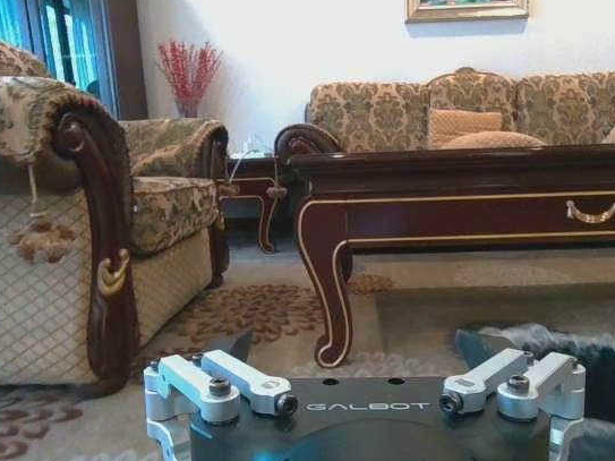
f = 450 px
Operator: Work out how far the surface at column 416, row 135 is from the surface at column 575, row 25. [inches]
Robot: 52.6
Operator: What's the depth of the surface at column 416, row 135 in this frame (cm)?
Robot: 271.5
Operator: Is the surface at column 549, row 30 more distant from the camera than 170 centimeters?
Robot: yes
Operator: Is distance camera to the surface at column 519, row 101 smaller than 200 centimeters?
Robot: no
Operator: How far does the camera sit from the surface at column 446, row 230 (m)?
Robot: 1.007
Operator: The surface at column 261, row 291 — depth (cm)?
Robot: 174.1
